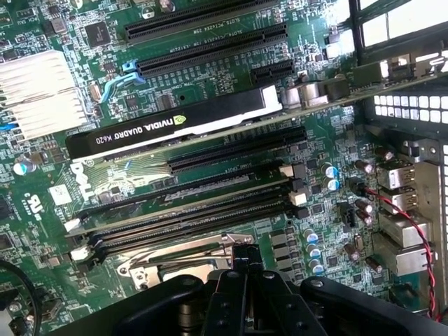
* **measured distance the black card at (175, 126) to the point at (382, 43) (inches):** 4.8
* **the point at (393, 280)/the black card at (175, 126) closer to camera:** black card at (175, 126)
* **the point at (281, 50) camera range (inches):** 6.5
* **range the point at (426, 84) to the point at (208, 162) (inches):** 4.6
